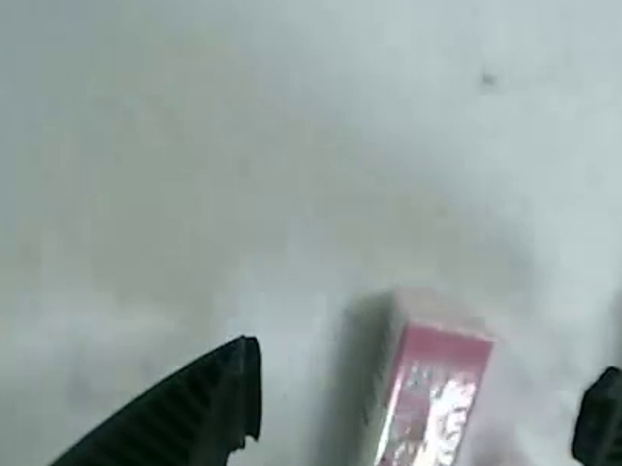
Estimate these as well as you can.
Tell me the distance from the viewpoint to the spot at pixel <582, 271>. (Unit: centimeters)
Its depth is about 14 cm.
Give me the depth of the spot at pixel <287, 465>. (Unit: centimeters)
Around 15 cm.
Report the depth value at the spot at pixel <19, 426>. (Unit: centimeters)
Somewhere near 14 cm.
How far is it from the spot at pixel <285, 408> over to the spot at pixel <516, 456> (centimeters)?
That's roughly 5 cm.
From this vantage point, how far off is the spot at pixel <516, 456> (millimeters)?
Estimated at 146 mm.
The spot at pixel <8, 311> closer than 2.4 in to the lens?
No
